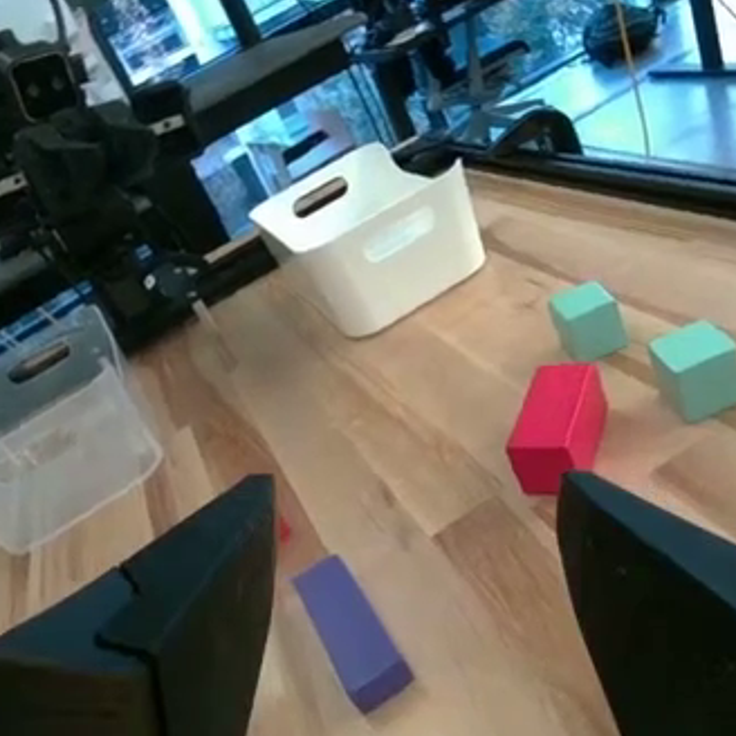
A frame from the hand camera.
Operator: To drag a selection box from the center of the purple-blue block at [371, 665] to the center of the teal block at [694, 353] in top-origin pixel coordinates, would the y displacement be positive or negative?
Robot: negative
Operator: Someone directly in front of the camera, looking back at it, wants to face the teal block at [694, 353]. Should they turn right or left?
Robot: left
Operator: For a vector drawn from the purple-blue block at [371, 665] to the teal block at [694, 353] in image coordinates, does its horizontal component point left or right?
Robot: right
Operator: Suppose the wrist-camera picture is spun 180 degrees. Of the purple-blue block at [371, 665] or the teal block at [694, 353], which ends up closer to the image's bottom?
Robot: the teal block
